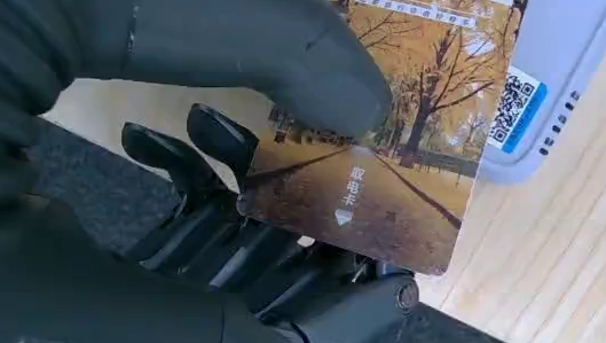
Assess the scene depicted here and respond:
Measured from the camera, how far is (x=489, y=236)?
169 mm

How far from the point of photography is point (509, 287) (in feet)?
0.562

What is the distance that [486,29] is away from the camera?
0.124 m

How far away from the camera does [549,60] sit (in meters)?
0.154

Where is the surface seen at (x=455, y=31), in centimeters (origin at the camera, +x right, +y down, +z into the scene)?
(4.0, -3.6, 12.6)

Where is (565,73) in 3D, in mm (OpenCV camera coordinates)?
(87, -33, 154)

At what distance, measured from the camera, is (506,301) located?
0.566 ft

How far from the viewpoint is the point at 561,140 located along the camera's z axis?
0.159 meters

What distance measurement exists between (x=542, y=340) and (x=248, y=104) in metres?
0.138

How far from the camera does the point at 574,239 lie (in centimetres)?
16.4

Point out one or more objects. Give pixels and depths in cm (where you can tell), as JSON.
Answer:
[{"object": "grey sensor", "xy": [588, 32], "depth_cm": 15.0}, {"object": "hotel card", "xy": [404, 92]}]

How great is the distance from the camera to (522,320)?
172 millimetres
